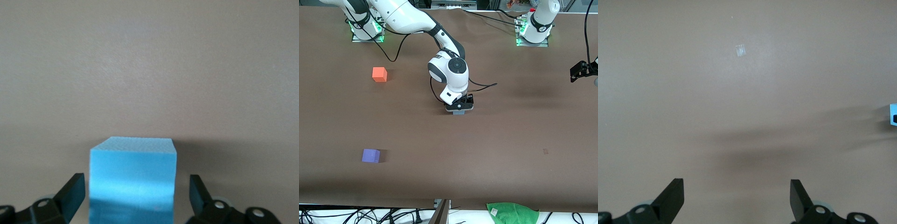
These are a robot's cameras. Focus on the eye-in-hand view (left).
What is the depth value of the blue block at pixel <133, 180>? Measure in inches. 5 inches
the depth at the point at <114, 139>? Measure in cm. 17 centimeters
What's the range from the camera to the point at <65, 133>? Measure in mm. 177 millimeters
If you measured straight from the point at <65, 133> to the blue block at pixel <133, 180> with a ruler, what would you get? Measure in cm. 9 centimeters
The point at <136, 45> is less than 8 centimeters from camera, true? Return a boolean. False
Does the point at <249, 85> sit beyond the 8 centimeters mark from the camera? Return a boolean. True
